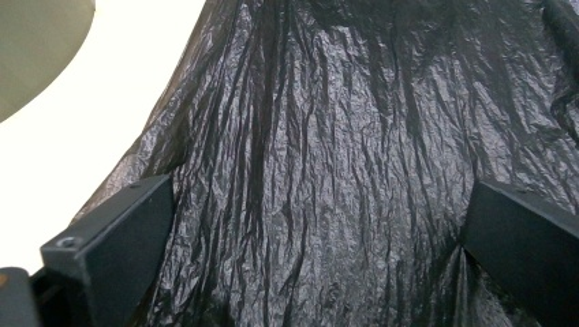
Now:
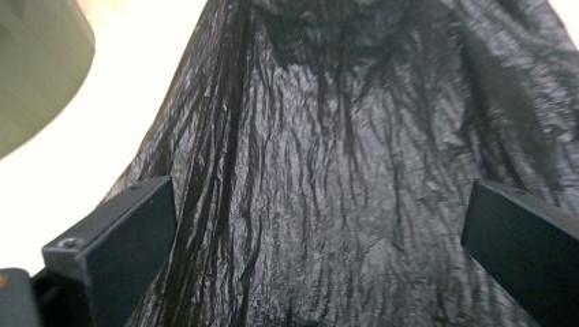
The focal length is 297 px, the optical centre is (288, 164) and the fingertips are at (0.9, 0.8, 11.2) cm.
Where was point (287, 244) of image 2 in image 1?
[340, 248]
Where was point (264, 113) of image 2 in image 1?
[303, 82]
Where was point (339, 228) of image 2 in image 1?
[408, 228]
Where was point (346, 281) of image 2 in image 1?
[419, 300]
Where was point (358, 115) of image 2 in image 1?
[421, 86]
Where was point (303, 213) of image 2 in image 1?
[360, 207]
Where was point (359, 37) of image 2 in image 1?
out of view
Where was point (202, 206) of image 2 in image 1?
[228, 195]
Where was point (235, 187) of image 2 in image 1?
[269, 171]
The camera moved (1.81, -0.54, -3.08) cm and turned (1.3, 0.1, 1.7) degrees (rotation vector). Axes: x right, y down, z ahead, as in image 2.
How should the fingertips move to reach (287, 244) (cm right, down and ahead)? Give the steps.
Same point in image 1: (340, 248)
Lens distortion: small
Corrected for the turn = (340, 248) rotated by (-1.3, -0.1, -1.7) degrees = (342, 254)
Shift in x = 342 - 287 = 55 px
Pixels from centre = 342 - 288 = 54 px
Depth = (focal length × move right - pixels from centre × move ahead) / shift = (297 × 1.81 - 54 × (-3.08)) / 55 = (537.57 - (-166.32)) / 55 = 703.89 / 55 = 12.8 cm
Right of the camera = (x - centre x) × depth / focal length = (287 - 288) × 12.8 / 297 = 0.0 cm
Down from the camera = (y - centre y) × depth / focal length = (244 - 164) × 12.8 / 297 = 3.4 cm
Offset = (right, down, depth) - fingertips = (0.0, 3.4, 12.8) - (0.9, 0.8, 11.2) = (-0.9, 2.6, 1.6) cm
If I closed now, would that point be between the fingertips? no
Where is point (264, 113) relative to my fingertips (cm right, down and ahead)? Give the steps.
Same point in image 1: (303, 82)
Lens distortion: small
Corrected for the turn = (303, 82) rotated by (-1.3, -0.1, -1.7) degrees = (300, 89)
Shift in x = 300 - 264 = 36 px
Pixels from centre = 300 - 288 = 12 px
Depth = (focal length × move right - pixels from centre × move ahead) / shift = (297 × 1.81 - 12 × (-3.08)) / 36 = (537.57 - (-36.96)) / 36 = 574.53 / 36 = 16.0 cm
Right of the camera = (x - centre x) × depth / focal length = (264 - 288) × 16.0 / 297 = -1.3 cm
Down from the camera = (y - centre y) × depth / focal length = (113 - 164) × 16.0 / 297 = -2.7 cm
Offset = (right, down, depth) - fingertips = (-1.3, -2.7, 16.0) - (0.9, 0.8, 11.2) = (-2.2, -3.5, 4.8) cm
If I closed now, would that point be between the fingertips? no
